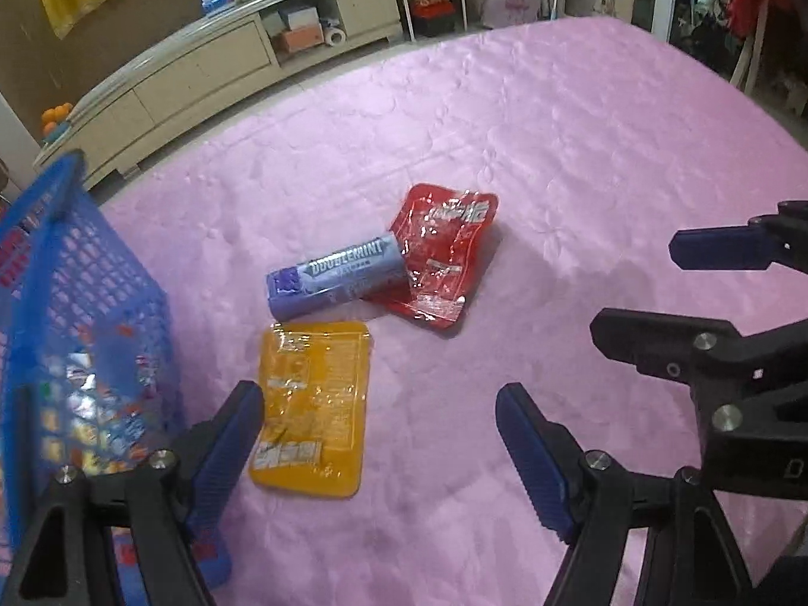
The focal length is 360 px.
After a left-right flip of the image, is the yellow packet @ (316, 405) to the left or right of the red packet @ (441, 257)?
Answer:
Right.
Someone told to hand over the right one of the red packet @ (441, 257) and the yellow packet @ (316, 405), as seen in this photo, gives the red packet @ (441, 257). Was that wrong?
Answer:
No.
